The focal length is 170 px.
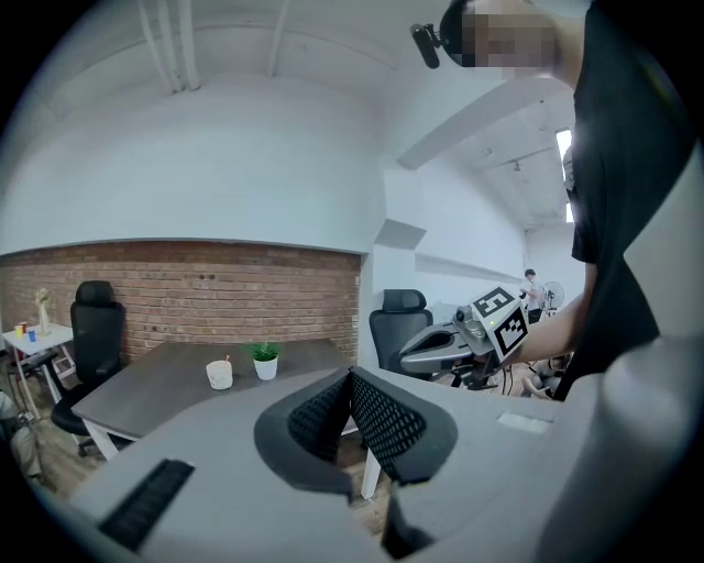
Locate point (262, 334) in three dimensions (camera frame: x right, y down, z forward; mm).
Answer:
(-616, 359, 1021)

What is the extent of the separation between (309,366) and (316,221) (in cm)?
88.4

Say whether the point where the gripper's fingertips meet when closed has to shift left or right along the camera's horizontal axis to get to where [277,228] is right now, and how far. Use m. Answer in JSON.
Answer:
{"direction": "left", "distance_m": 0.472}

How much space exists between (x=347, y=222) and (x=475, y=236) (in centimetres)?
198.9

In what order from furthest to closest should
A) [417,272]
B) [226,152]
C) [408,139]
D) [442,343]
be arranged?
1. [417,272]
2. [408,139]
3. [226,152]
4. [442,343]

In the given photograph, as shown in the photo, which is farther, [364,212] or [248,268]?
[364,212]

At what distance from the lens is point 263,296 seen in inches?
40.56

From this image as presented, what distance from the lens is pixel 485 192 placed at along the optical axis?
230.1 centimetres

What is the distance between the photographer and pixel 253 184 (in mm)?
870

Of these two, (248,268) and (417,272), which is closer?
(248,268)

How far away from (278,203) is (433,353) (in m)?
1.11

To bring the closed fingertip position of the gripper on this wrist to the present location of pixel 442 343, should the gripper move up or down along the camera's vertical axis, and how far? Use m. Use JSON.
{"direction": "down", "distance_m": 0.051}

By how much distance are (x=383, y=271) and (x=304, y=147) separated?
1.10 metres

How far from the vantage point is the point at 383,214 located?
105.6 centimetres

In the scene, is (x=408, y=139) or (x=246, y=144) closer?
(x=246, y=144)

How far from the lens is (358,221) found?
119.9 cm

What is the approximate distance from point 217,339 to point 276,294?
1.677ft

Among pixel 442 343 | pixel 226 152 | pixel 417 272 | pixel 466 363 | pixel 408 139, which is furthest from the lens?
pixel 417 272

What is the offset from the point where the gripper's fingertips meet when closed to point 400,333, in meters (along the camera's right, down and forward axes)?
(0.320, 0.300, 0.973)

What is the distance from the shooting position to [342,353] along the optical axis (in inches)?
38.28

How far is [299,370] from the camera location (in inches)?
29.06

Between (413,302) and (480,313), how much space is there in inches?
38.90

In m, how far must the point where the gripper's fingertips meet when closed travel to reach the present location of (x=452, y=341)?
0.18

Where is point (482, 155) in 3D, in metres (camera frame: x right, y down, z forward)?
(1.885, -1.851, 1.696)

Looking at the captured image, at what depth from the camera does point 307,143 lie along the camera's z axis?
1012 mm

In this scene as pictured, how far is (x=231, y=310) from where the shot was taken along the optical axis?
0.94m

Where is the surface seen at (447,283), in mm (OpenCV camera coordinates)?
(1126, 12, 1832)
